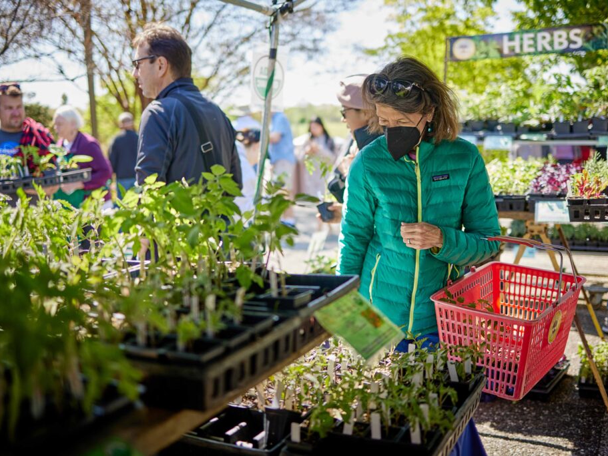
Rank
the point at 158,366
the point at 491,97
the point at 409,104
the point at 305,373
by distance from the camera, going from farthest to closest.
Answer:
the point at 491,97 → the point at 409,104 → the point at 305,373 → the point at 158,366

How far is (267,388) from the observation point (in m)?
2.17

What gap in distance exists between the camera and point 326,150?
982 cm

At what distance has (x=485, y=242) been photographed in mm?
2566

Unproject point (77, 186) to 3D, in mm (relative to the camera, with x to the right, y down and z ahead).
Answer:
(-1516, -277, 4243)

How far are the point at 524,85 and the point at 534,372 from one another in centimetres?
709

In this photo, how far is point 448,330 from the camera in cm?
236

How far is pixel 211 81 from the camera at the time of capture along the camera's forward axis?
30.0ft

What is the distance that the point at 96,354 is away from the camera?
106cm

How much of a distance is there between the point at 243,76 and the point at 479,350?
301 inches

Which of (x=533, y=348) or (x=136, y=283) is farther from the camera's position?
(x=533, y=348)

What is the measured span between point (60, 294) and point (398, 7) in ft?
39.5

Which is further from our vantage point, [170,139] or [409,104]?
[170,139]

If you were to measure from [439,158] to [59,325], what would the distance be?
69.9 inches

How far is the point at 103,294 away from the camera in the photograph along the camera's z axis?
1396 mm

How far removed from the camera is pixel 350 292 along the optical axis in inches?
68.8

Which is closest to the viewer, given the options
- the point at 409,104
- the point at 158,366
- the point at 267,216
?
the point at 158,366

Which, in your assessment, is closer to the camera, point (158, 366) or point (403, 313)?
point (158, 366)

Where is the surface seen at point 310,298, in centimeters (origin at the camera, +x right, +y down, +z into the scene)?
(2, 18, 165)

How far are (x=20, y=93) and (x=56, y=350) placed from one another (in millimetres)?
2641

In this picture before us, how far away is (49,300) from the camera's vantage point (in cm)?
141

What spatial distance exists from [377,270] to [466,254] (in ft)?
1.21

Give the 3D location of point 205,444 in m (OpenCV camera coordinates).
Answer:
(-0.27, 0.61, 1.78)
